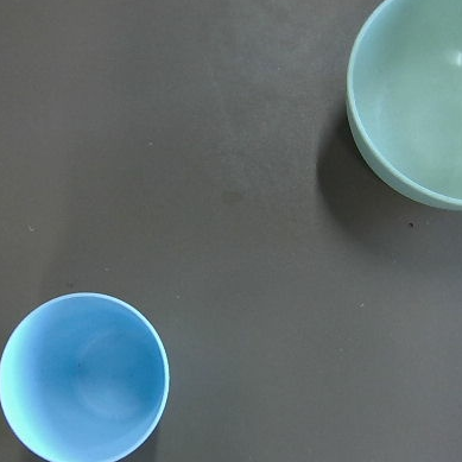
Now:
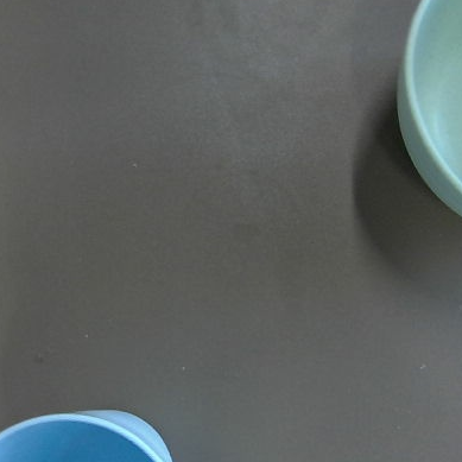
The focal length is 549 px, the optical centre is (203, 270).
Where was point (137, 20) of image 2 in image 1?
[158, 36]
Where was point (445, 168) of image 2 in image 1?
[371, 146]
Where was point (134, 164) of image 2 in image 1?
[150, 143]
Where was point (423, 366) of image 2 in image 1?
[362, 305]
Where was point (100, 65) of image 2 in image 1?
[128, 69]
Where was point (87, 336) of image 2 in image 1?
[107, 270]
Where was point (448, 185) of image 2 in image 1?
[374, 160]
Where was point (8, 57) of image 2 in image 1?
[60, 60]
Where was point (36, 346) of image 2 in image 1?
[68, 275]
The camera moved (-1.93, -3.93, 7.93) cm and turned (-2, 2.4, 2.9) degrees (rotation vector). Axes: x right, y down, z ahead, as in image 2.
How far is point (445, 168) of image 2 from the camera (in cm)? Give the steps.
Same point in image 1: (371, 146)
Lens distortion: small
With the camera's turn undone = (371, 146) rotated by (2, -2.4, -2.9) degrees = (341, 119)
Disparity in x = 341 − 445 = -104 px
Pixels from centre = 341 − 203 = 138 px
Depth = (focal length × move right − pixels from centre × move ahead) ÷ disparity = (549 × (-1.93) − 138 × 7.93) ÷ (-104) = (-1059.57 − 1094.34) ÷ (-104) = -2153.91 ÷ (-104) = 20.7 cm
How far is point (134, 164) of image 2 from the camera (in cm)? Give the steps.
Same point in image 1: (150, 143)
Lens distortion: small
With the camera's turn undone = (150, 143) rotated by (2, -2.4, -2.9) degrees = (119, 125)
Disparity in y = 125 − 164 = -39 px
Pixels from centre = 125 − 270 = -145 px
Depth = (focal length × move down − pixels from centre × move ahead) ÷ disparity = (549 × (-3.93) − (-145) × 7.93) ÷ (-39) = (-2157.57 − (-1149.85)) ÷ (-39) = -1007.72 ÷ (-39) = 25.8 cm
